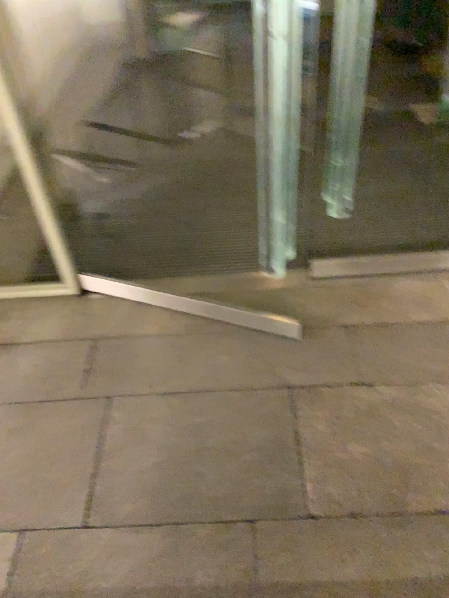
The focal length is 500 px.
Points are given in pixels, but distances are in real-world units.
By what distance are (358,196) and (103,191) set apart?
5.77 ft

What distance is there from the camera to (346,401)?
6.72 feet

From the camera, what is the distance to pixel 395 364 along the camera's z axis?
2.18m

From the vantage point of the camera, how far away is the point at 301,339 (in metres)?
2.34

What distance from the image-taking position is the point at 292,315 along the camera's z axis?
2447mm

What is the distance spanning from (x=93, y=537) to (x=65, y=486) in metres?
0.24

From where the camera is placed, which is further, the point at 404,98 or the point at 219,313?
the point at 404,98

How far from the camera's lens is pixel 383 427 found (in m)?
1.94

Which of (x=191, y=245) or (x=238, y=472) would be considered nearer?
(x=238, y=472)

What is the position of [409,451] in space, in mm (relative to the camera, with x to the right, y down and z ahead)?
(691, 589, 1860)

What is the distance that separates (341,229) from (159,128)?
2.11m

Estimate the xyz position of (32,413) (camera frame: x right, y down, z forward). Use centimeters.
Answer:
(-80, 51, 210)

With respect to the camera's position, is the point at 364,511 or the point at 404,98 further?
the point at 404,98

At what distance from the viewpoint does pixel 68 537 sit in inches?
66.8

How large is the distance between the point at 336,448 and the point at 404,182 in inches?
84.3

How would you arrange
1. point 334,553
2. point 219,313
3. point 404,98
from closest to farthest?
point 334,553, point 219,313, point 404,98

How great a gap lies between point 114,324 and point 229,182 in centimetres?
151

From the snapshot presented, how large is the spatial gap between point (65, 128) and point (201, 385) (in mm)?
3294

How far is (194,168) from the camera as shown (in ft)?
12.2

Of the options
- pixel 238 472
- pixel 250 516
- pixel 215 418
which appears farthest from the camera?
pixel 215 418

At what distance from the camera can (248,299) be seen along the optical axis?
8.40 feet

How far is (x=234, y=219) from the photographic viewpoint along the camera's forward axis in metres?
3.16

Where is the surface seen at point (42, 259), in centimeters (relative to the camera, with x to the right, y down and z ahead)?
(-108, -20, 297)
